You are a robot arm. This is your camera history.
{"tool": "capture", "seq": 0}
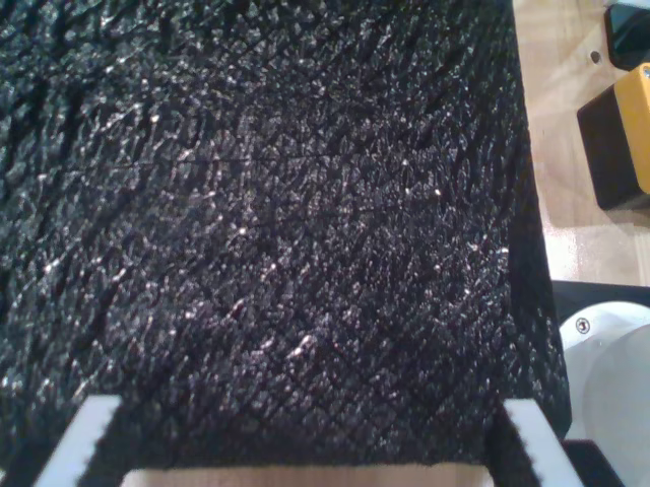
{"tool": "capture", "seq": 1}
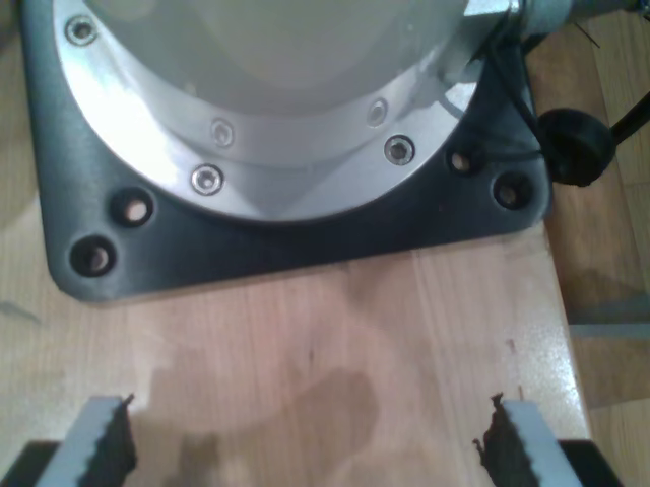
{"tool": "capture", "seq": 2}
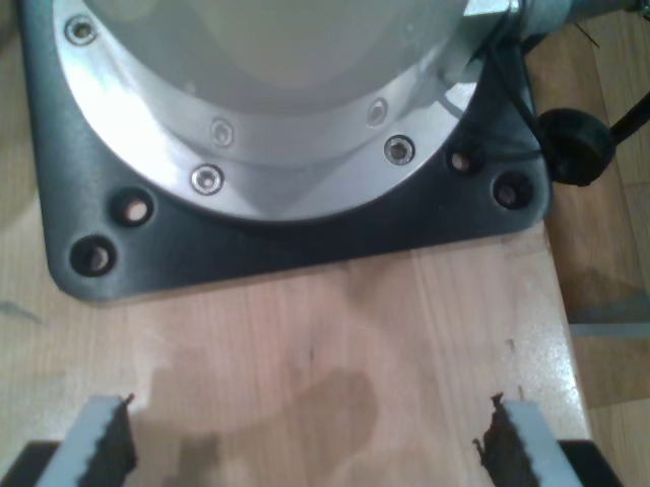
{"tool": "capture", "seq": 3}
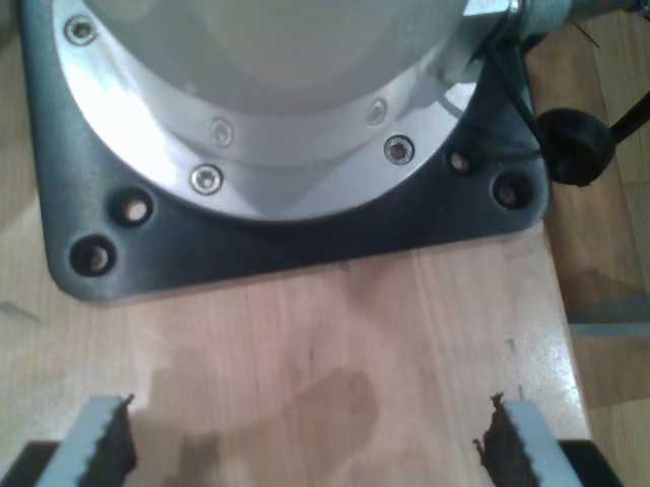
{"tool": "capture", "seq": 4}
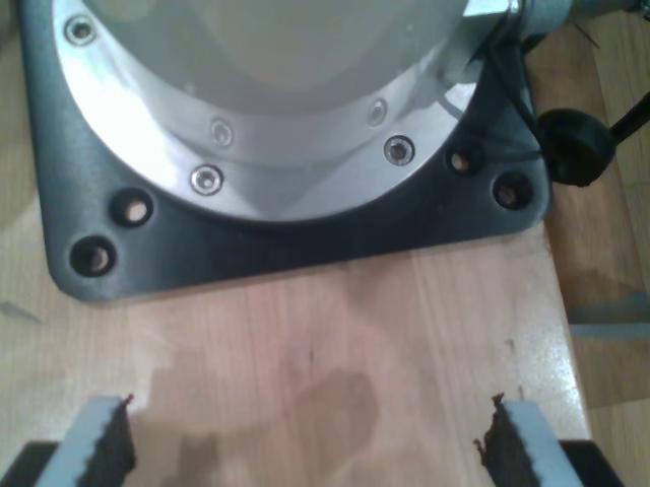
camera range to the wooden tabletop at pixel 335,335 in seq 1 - 18 cm
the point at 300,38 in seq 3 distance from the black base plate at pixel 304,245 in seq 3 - 9 cm
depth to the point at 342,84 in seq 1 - 9 cm
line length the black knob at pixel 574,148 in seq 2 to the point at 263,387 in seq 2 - 12 cm
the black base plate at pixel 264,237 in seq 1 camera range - 17 cm
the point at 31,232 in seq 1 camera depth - 18 cm
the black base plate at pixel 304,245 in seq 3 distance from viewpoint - 17 cm
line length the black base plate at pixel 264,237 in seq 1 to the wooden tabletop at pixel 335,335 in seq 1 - 4 cm
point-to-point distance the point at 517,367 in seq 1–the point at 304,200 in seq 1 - 8 cm
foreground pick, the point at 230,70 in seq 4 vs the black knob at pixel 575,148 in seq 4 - the point at 230,70 in seq 4
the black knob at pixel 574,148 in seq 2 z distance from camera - 19 cm
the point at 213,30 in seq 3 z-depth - 8 cm
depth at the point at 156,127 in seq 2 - 14 cm
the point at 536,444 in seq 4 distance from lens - 11 cm
